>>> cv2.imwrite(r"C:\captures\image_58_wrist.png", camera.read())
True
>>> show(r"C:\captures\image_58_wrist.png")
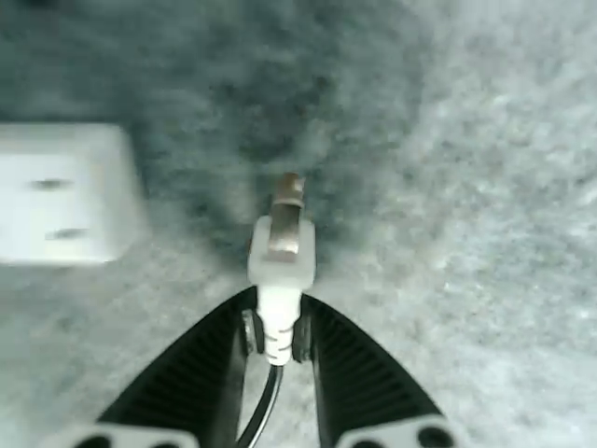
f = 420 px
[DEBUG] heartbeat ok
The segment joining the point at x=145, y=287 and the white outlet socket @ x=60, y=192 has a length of 4.3 cm.
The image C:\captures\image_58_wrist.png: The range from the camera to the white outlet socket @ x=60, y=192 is 9.4 cm.
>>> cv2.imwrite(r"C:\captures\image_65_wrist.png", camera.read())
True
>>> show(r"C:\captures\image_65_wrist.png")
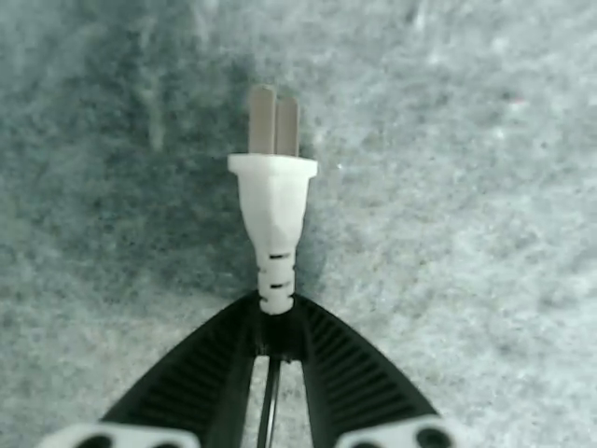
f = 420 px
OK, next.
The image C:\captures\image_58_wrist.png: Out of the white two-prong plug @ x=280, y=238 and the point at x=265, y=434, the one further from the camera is the point at x=265, y=434.
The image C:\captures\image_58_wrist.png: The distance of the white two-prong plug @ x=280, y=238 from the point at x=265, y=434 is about 9.8 cm.
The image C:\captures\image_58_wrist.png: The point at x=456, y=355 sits 13.7 cm from the camera.
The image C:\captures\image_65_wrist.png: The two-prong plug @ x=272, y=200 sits 9.2 cm from the camera.
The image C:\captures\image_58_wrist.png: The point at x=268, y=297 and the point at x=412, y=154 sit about 5.1 cm from each other.
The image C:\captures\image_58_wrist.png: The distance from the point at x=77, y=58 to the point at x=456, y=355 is 13.6 cm.
